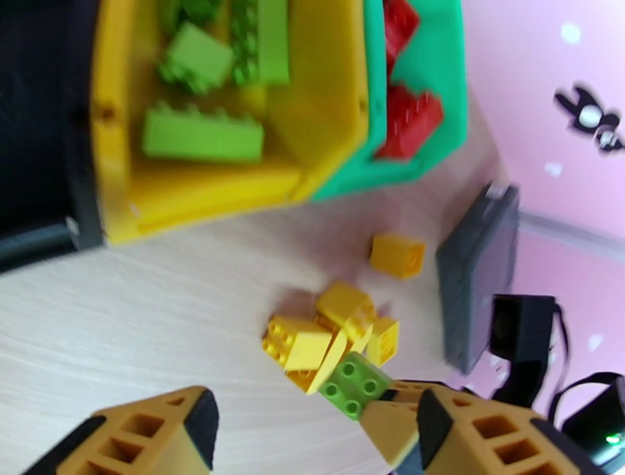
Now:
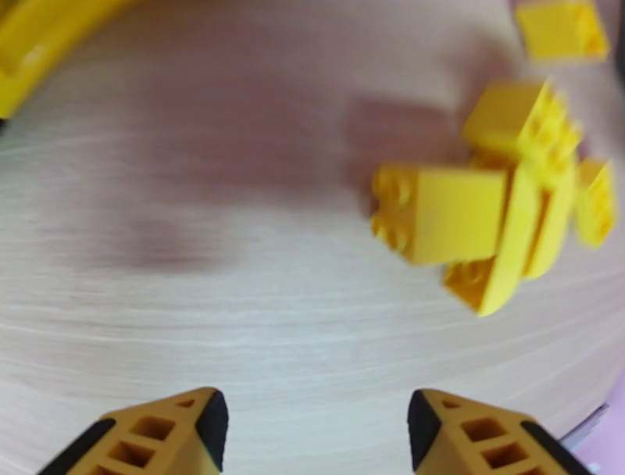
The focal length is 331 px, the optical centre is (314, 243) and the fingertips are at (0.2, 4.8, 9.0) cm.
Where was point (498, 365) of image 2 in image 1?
[307, 423]
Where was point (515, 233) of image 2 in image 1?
[330, 359]
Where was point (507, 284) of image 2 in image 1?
[322, 381]
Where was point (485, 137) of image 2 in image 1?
[326, 310]
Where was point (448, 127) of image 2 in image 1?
[311, 300]
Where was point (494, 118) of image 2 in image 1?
[336, 304]
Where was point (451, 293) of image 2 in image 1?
[290, 379]
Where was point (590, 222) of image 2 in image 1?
[378, 351]
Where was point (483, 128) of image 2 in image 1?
[328, 307]
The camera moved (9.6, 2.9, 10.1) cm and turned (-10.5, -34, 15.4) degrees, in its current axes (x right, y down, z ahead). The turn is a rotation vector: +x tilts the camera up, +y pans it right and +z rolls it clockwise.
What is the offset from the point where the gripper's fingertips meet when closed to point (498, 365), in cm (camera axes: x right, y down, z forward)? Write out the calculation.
Match in image 1: (307, 423)
Lens distortion: too large to triangulate
Depth by eye ~ 18.3 cm
Right of the camera ~ 12.3 cm
Down from the camera ~ 8.2 cm
From the fingertips = (right, down, depth) - fingertips = (12.3, 8.2, 18.3) - (0.2, 4.8, 9.0) = (12.1, 3.4, 9.3) cm
Would the fingertips close on that exact spot? no
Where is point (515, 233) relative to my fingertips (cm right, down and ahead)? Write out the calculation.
Match in image 1: (330, 359)
Lens distortion: too large to triangulate
Depth by eye ~ 11.1 cm
Right of the camera ~ 7.9 cm
Down from the camera ~ -0.4 cm
From the fingertips = (right, down, depth) - fingertips = (7.9, -0.4, 11.1) - (0.2, 4.8, 9.0) = (7.7, -5.2, 2.1) cm
Would the fingertips close on that exact spot? no
